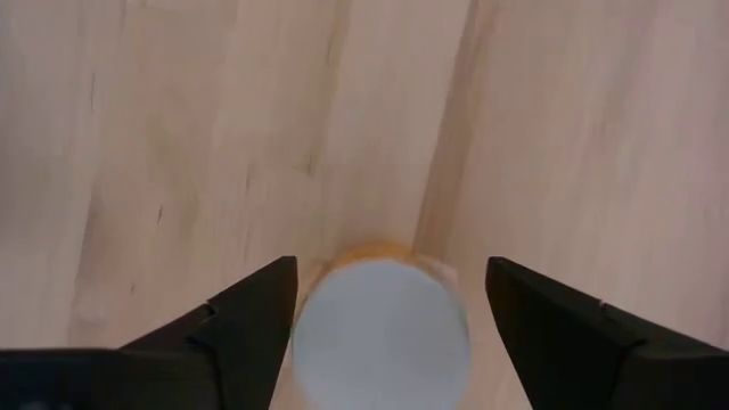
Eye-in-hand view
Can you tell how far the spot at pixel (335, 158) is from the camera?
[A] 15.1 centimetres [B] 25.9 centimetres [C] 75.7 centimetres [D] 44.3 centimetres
[A] 15.1 centimetres
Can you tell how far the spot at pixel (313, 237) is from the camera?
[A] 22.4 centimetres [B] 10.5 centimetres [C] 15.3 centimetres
[C] 15.3 centimetres
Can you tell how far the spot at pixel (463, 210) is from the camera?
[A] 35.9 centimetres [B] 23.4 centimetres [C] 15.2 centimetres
[C] 15.2 centimetres
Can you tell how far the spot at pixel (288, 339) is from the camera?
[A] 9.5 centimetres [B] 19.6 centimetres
[A] 9.5 centimetres
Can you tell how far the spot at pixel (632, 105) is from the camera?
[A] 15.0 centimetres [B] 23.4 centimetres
[A] 15.0 centimetres
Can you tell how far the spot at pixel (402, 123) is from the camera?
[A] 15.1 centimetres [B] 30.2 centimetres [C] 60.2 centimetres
[A] 15.1 centimetres
